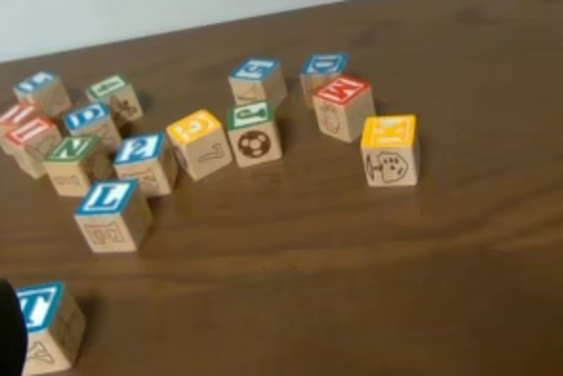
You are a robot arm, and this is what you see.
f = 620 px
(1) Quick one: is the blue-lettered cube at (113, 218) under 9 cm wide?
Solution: yes
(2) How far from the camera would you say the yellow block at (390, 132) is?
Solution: About 36.2 cm.
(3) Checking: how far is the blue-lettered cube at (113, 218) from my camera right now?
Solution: I'd say 34.9 cm.
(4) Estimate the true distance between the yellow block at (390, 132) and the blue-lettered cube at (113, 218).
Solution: Straight line: 16.5 cm.
